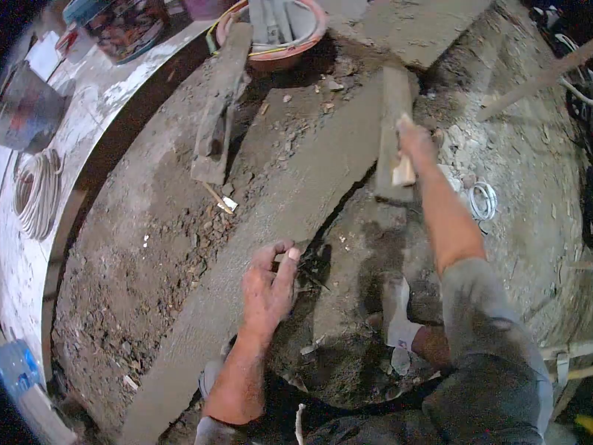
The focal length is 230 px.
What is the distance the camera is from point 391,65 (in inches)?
20.04

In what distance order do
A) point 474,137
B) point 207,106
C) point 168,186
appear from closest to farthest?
1. point 207,106
2. point 168,186
3. point 474,137

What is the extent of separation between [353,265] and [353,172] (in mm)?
253

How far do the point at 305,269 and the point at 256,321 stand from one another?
35.0 centimetres

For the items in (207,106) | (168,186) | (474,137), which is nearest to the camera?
(207,106)

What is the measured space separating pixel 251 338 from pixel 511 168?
119.4cm

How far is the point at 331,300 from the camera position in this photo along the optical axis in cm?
59.8

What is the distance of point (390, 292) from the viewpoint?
0.561m

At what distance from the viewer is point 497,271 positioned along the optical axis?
64.7 centimetres

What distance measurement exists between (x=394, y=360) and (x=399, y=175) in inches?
22.88

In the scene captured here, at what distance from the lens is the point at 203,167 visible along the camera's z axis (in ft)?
1.939

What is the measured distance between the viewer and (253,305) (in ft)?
0.893

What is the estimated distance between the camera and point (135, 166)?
0.585 metres

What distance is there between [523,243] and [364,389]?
0.974 metres

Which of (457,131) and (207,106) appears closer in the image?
(207,106)

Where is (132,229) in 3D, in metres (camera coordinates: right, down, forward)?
(-0.523, 0.019, 0.584)

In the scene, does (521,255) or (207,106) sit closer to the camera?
(207,106)

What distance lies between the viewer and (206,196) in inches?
23.51

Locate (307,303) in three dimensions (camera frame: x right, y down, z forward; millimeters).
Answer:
(27, 222, 600)

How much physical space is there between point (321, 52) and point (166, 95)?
54.9 cm

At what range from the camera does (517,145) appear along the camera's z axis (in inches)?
26.74

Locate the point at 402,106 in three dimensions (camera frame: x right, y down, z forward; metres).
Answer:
(0.268, -0.306, 0.490)
